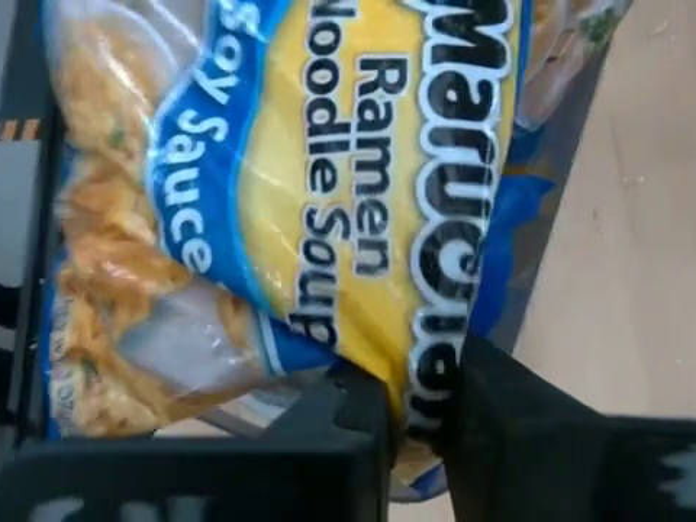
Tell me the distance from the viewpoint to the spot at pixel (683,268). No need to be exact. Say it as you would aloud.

eight inches

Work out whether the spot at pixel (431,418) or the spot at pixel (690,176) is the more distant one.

the spot at pixel (690,176)

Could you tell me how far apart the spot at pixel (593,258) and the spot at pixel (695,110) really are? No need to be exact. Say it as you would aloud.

four inches

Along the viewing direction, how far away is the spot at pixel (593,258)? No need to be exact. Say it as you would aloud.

eight inches

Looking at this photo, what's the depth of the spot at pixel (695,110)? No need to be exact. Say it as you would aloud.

nine inches

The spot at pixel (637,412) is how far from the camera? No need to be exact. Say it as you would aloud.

eight inches

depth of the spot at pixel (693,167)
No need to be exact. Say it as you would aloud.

eight inches

